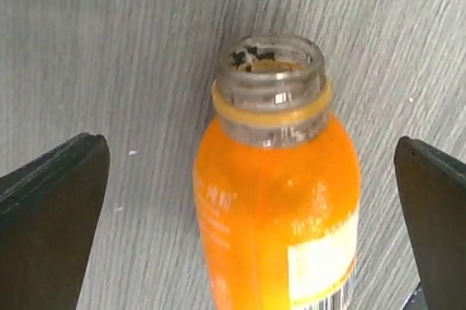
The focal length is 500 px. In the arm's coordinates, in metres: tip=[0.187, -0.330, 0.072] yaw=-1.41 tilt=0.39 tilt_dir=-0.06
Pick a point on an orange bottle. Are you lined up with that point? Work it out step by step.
Orange bottle: pixel (280, 233)
Going straight down, the gripper lands at: (249, 133)
Gap right in the picture ≈ 0.008 m
Gap up in the picture ≈ -0.027 m
Picture right, in the arm's axes = (cos(yaw), sin(yaw)) = (cos(-1.41), sin(-1.41)) = (0.160, -0.987)
Picture up, in the arm's axes = (-sin(yaw), cos(yaw)) = (0.987, 0.160)
Move = gap right · picture right + gap up · picture up = 0.008 · (0.160, -0.987) + (-0.027) · (0.987, 0.160) = (-0.025, -0.012) m
New position = tip + move = (0.187, -0.330) + (-0.025, -0.012) = (0.162, -0.342) m
Distance to move = √((-0.025)² + (-0.012)²) = 0.028 m
Lined up (within 0.02 m)? 0.028 ≥ 0.02, so no
